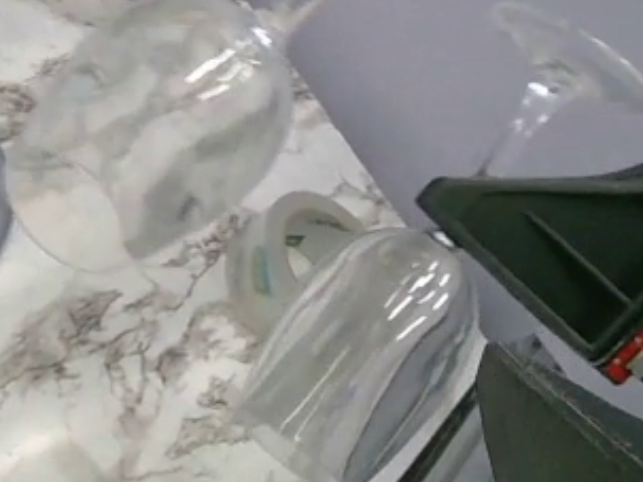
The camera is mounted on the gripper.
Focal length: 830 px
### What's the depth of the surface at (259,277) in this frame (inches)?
21.3 in

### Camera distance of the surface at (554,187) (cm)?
30.3 cm

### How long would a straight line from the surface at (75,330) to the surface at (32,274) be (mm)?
39 mm

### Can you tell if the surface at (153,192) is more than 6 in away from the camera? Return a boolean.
true

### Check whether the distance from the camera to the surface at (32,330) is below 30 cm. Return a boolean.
false

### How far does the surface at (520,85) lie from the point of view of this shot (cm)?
67.3 cm

